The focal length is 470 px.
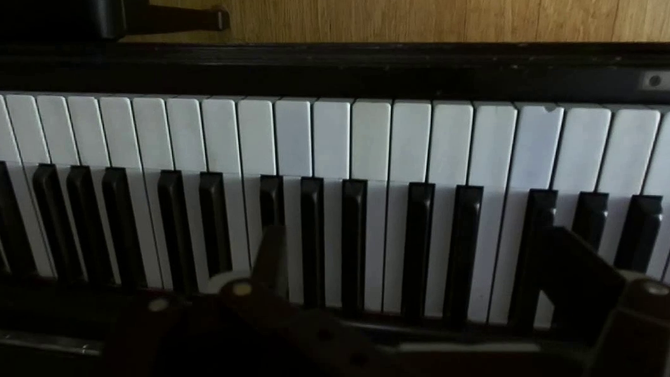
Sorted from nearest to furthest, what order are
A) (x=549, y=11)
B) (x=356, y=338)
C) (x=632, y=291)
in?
1. (x=356, y=338)
2. (x=632, y=291)
3. (x=549, y=11)

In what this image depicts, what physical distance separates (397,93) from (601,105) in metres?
0.113

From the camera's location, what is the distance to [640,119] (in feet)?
0.827

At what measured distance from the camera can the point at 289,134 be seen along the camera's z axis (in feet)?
0.939

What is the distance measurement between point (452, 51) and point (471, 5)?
28.04 inches

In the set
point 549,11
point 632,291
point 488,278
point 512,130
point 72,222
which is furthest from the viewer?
point 549,11

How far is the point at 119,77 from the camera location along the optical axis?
31.0cm

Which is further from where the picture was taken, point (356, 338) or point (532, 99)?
point (532, 99)

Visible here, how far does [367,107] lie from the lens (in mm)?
273

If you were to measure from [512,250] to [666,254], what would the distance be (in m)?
0.084

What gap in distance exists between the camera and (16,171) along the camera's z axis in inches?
12.87

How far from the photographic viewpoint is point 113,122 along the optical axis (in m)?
0.302

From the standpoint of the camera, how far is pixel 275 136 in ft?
0.947

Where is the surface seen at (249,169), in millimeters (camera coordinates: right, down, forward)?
(-56, -12, 299)

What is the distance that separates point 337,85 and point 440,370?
0.225 metres

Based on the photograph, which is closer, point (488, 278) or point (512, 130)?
point (512, 130)

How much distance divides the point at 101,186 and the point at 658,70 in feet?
1.141

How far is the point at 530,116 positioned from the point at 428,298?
134 millimetres

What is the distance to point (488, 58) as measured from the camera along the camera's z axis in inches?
11.00

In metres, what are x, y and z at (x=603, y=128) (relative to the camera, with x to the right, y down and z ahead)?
(0.145, -0.032, 0.257)

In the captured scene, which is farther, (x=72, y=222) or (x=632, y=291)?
(x=72, y=222)

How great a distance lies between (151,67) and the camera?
0.305 metres

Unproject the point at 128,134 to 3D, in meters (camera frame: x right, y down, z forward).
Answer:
(-0.136, -0.035, 0.303)
